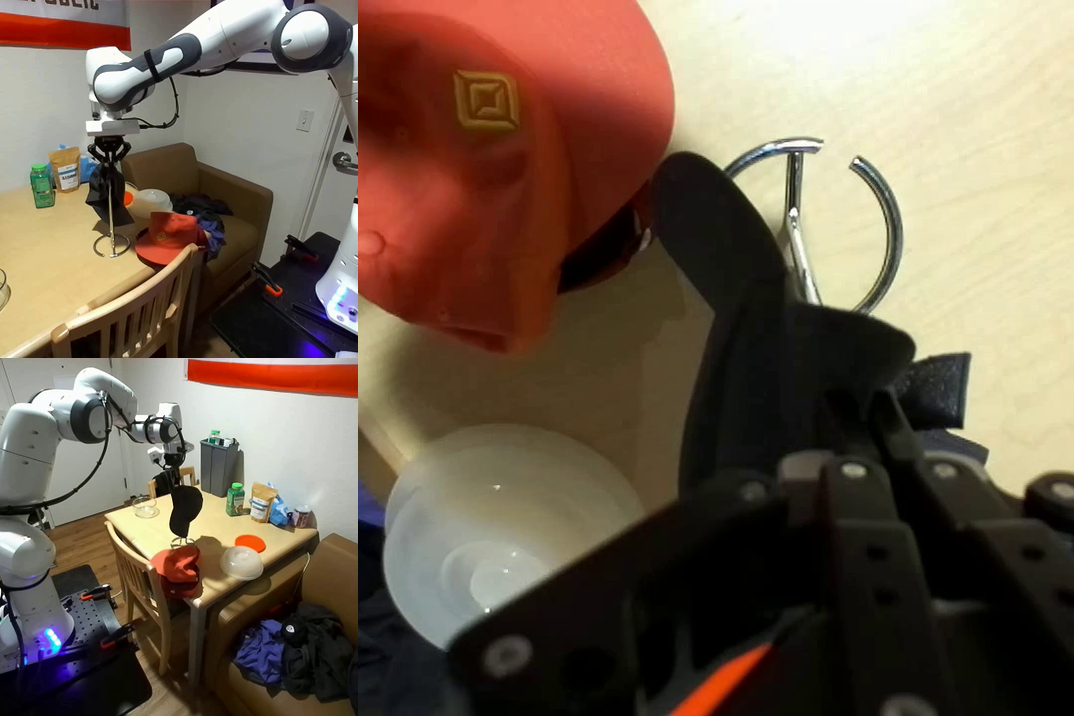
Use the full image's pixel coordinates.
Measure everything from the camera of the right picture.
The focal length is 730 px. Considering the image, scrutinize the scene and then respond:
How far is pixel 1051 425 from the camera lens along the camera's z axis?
0.513 meters

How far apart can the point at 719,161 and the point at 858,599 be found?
391 millimetres

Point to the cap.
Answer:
(755, 398)

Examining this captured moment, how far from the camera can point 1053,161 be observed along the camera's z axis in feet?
1.454

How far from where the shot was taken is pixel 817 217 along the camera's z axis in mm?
461

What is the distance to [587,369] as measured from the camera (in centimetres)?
50.7

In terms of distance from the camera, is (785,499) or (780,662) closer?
(780,662)

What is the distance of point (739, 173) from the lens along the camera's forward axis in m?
0.447

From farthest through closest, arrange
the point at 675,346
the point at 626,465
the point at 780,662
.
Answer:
1. the point at 626,465
2. the point at 675,346
3. the point at 780,662

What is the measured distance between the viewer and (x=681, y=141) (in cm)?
44.5

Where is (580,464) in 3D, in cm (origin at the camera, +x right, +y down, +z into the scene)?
(-9.7, 7.6, 52.0)

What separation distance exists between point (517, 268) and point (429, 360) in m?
0.174

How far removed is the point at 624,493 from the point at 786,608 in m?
0.420

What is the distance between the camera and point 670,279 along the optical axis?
480 millimetres

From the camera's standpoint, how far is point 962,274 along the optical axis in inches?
18.58

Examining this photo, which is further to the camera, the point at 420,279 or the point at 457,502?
the point at 457,502

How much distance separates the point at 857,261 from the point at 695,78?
15.1 cm

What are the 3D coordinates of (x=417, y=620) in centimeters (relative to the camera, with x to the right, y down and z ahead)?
(-21.4, 18.9, 52.5)
